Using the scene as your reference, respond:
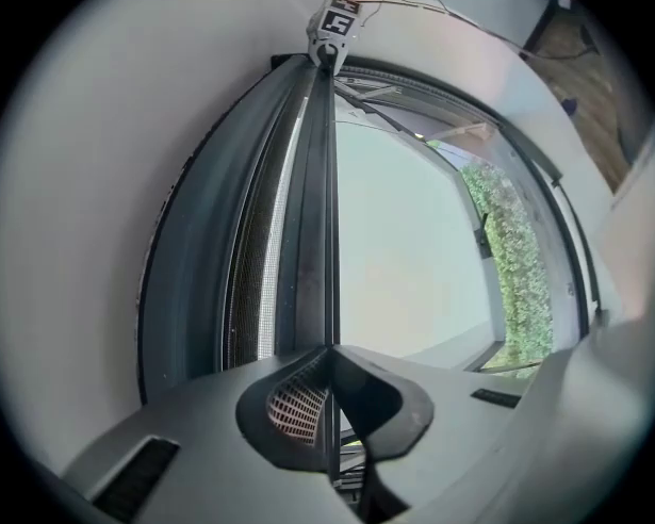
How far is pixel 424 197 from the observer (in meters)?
0.419

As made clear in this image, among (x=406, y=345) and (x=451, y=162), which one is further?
(x=451, y=162)

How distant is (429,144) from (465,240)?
430 millimetres

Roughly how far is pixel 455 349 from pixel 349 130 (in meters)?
0.641

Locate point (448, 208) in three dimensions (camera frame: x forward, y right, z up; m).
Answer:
(0.481, 0.437, 0.197)

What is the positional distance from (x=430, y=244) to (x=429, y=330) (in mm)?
207

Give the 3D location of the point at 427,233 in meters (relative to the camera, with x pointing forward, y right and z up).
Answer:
(0.366, 0.254, 0.073)

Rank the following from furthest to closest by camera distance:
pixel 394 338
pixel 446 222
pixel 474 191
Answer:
pixel 474 191 > pixel 446 222 > pixel 394 338

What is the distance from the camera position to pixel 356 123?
1.368ft

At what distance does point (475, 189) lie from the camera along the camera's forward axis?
0.544m

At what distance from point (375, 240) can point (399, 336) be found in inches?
6.91

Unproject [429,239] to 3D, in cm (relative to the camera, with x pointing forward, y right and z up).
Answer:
(36.3, 25.8, 5.9)

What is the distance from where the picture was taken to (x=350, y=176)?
12.49 inches

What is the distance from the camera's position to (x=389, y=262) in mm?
282

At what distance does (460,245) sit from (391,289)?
0.381 m

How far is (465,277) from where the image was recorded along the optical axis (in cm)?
39.6

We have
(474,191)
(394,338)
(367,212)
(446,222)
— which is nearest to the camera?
(394,338)

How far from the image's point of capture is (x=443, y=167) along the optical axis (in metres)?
0.587

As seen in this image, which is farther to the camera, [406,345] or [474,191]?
[474,191]

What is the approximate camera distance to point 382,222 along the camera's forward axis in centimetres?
30.9

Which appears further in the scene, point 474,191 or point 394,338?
point 474,191

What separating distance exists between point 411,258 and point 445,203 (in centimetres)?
35.9

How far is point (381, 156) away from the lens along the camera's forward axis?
39.9cm
